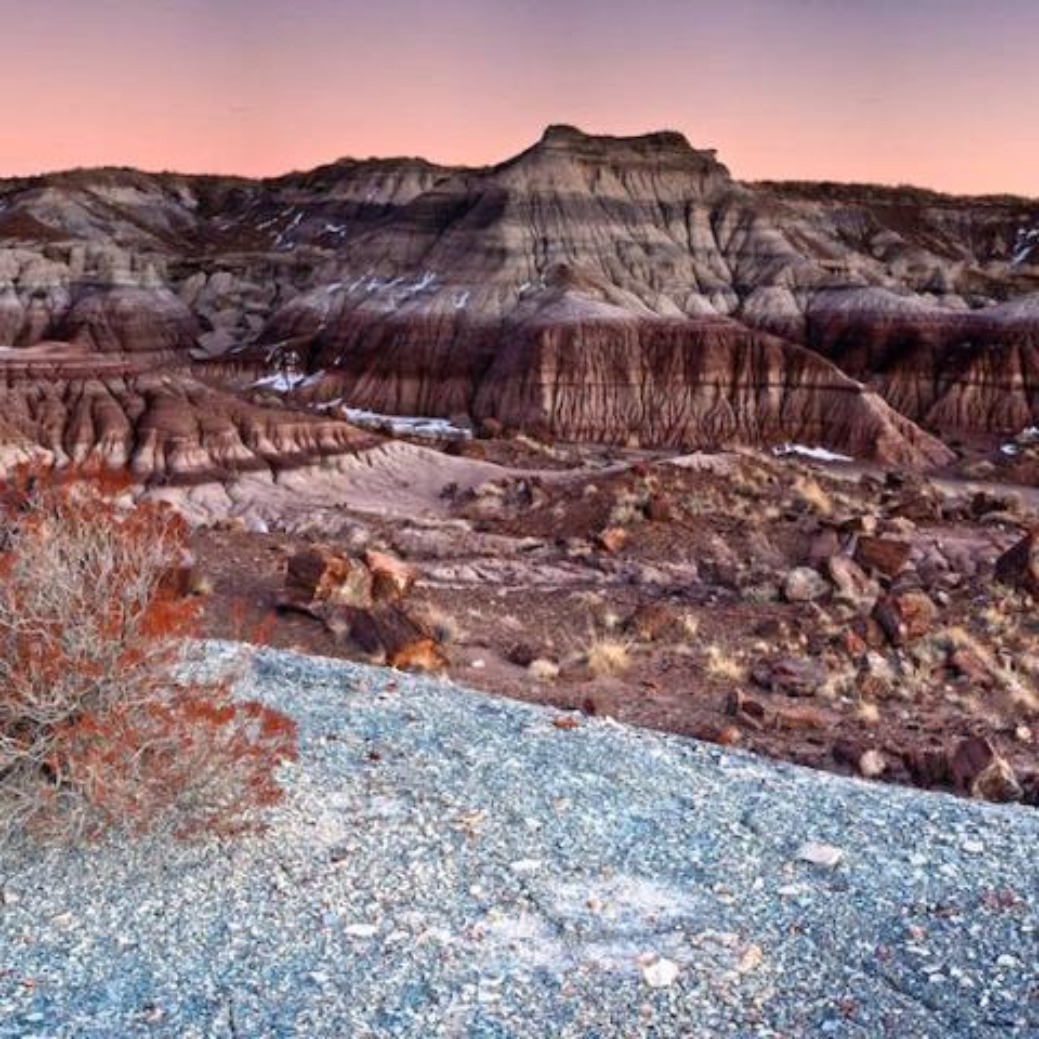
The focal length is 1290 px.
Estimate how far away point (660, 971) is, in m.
6.465
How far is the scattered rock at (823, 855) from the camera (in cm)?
794.1
